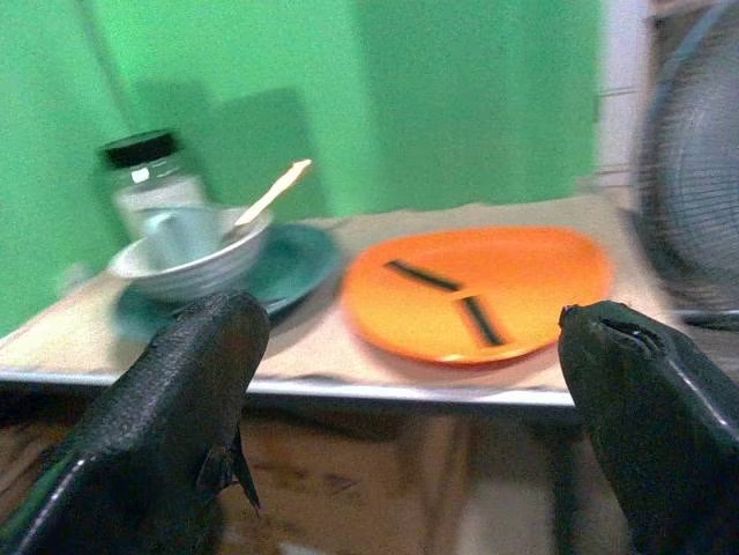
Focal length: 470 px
Query: Measured from the camera, is the surface at (x=206, y=475) farther than the surface at (x=483, y=345)? Yes or no?
Result: no
Query: How far does the camera sit from the surface at (x=616, y=380)? Answer in meters. Round it. Number only.
Result: 0.08
Query: I'm trying to tell which is farther from the camera, the surface at (x=477, y=485) or the surface at (x=209, y=302).
Result: surface at (x=477, y=485)
Query: I need the actual distance from the surface at (x=477, y=485) to the surface at (x=206, y=475), not the on-screen one. Answer in meters. Round it. Number only.
Result: 0.99
Query: Depth to the surface at (x=110, y=356), please. Answer in meters. Round it. Number only.
Result: 0.42
Query: Is the surface at (x=322, y=486) more distant from the camera than 1 metre? Yes or no?
Result: no
Query: Can you estimate how far the surface at (x=209, y=302) is from the surface at (x=110, y=356)? Answer in meters. Round it. Number only.
Result: 0.40
Query: Distance of the surface at (x=322, y=486) relative to the surface at (x=616, y=380)? Answer in meters. Round it. Number only.
Result: 0.61
